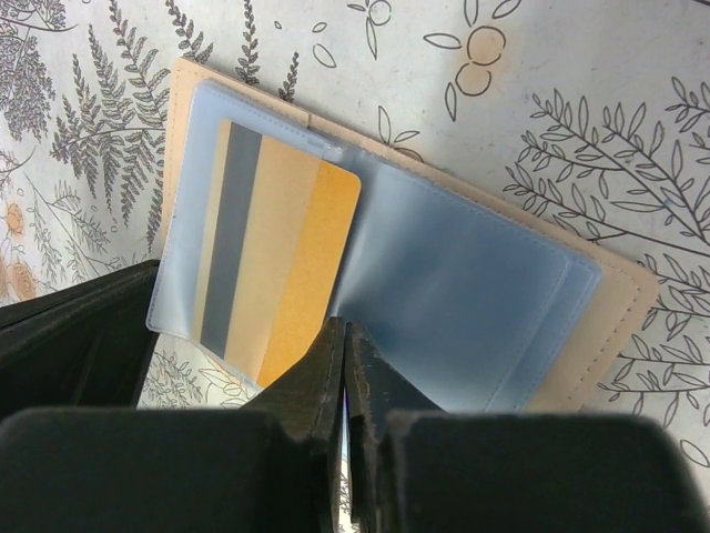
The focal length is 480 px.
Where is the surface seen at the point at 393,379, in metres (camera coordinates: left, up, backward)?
(-0.008, -0.022, -0.095)

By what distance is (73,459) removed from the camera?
3.1 cm

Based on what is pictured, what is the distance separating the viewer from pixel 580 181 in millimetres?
113

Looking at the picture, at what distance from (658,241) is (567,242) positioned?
0.062ft

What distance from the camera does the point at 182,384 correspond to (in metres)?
0.21

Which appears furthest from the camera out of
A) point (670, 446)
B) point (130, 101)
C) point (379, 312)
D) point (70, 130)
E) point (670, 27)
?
point (70, 130)

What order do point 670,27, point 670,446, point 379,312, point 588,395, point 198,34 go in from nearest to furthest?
point 670,446 < point 670,27 < point 588,395 < point 379,312 < point 198,34

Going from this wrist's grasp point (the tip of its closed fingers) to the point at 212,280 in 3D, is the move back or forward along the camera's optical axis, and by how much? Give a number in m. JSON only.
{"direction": "forward", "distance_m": 0.020}

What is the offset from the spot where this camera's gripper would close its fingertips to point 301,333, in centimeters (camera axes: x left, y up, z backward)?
(1.5, -0.2, -0.6)

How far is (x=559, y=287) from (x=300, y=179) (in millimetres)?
77

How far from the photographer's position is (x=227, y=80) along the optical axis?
6.29 inches

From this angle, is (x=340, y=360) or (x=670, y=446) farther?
(x=340, y=360)

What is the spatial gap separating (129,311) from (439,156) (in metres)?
0.12

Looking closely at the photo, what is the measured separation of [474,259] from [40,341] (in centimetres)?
13.4

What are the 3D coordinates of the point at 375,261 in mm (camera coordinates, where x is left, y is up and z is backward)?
(-6, 1, -139)

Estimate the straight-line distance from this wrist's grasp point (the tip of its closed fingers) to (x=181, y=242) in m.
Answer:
0.07

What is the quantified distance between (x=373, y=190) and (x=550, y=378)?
0.227 ft

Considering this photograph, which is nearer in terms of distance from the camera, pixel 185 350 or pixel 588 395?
pixel 588 395

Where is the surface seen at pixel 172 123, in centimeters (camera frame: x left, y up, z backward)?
(6.9, 5.4, -18.0)

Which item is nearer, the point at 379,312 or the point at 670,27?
the point at 670,27

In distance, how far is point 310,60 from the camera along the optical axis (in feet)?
0.47

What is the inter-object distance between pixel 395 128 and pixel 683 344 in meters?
0.09

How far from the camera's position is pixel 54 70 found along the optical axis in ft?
0.71

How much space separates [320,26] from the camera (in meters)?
0.14

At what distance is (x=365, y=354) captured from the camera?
4.30 inches

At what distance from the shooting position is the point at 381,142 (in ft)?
0.45

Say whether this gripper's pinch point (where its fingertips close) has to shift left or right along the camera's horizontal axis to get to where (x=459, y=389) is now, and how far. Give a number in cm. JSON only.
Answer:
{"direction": "right", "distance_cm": 3.2}
